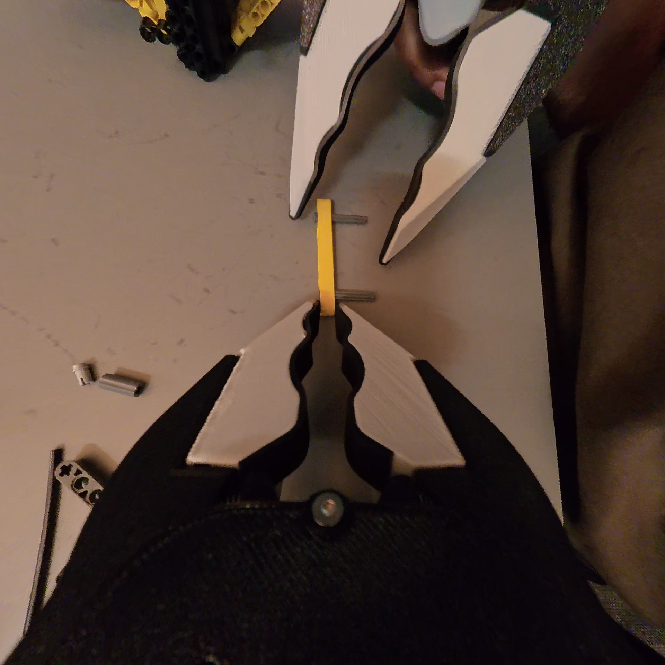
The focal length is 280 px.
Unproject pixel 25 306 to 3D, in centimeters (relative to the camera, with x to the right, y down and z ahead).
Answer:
(-14.8, -1.3, 13.5)

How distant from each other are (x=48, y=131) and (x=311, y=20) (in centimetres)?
16.0

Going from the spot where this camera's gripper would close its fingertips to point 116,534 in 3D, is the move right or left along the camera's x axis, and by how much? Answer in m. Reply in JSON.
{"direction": "left", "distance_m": 0.040}

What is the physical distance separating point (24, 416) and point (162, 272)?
0.087m

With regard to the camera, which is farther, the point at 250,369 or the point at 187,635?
the point at 250,369

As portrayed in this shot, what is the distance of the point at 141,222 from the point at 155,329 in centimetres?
6.2

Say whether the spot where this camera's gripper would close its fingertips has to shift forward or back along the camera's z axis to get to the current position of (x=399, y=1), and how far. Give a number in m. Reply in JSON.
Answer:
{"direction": "back", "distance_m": 0.052}

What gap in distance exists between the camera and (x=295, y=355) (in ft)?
0.317

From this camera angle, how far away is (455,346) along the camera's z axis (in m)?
0.162

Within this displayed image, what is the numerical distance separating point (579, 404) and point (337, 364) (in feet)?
0.422

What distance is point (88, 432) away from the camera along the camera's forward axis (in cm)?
12.6

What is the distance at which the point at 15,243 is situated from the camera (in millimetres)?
140

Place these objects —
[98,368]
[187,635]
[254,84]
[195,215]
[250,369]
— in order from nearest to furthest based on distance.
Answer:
[187,635]
[250,369]
[98,368]
[195,215]
[254,84]

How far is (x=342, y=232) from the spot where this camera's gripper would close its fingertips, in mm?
49

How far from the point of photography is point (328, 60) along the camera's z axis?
4.41 inches

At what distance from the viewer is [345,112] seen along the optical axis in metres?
0.121

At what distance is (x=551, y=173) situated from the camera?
200mm

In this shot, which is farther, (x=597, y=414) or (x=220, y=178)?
(x=220, y=178)

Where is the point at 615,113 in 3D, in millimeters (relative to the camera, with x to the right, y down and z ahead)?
(200, -155, 197)

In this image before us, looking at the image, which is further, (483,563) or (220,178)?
(220,178)

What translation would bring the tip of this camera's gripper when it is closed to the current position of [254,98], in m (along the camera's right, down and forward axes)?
(-0.051, -0.138, 0.030)

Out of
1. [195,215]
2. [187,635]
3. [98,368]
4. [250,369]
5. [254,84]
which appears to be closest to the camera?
[187,635]

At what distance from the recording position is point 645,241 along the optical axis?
0.132 metres

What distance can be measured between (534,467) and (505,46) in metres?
0.191

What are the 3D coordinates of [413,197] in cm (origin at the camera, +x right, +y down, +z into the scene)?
(3.8, -6.4, 13.3)

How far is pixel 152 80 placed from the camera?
0.174 m

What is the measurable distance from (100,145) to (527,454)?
0.296 m
